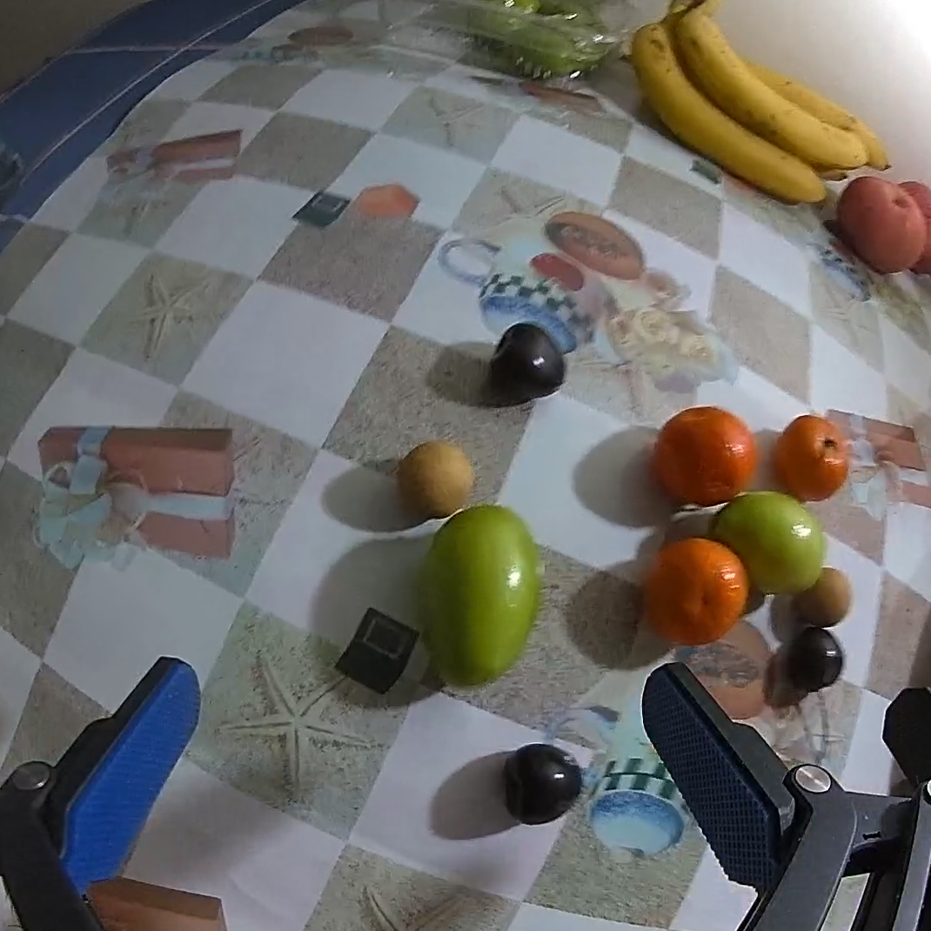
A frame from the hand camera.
Measured across, the green fruit @ (482, 586) comes to 3.5 cm.
Measured along its longest side, the green fruit @ (482, 586) is about 5.2 cm.
